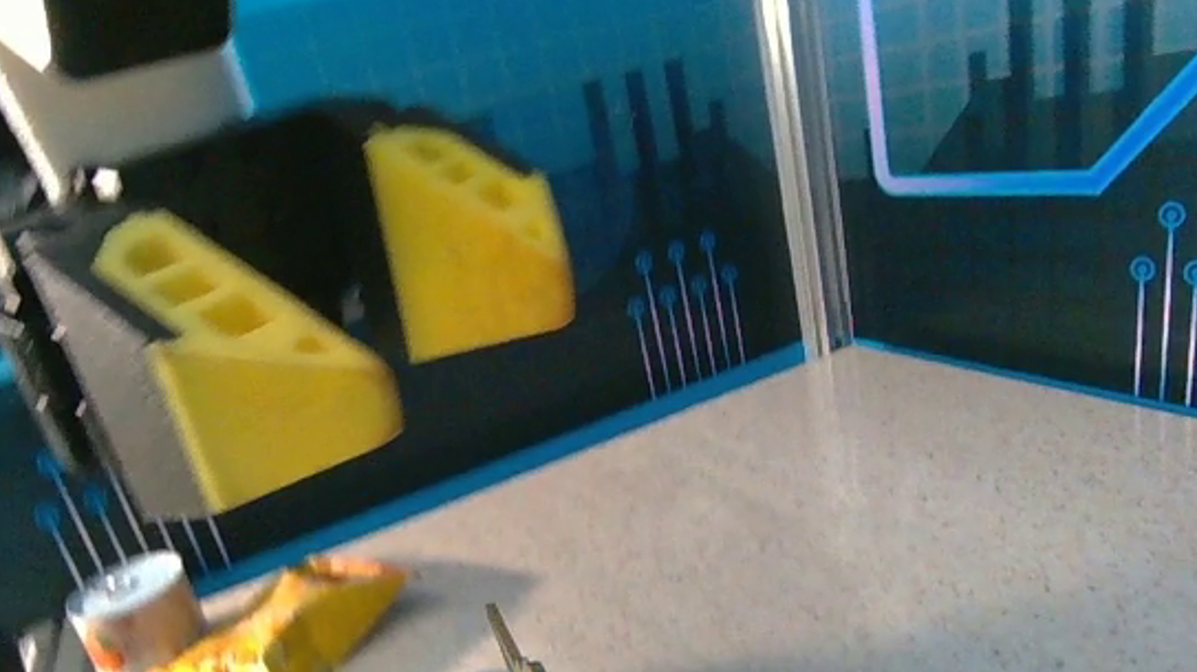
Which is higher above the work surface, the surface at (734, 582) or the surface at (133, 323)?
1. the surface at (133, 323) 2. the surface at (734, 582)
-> 1
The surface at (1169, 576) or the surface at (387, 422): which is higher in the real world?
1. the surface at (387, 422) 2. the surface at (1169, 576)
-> 1
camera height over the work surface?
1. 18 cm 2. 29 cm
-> 2
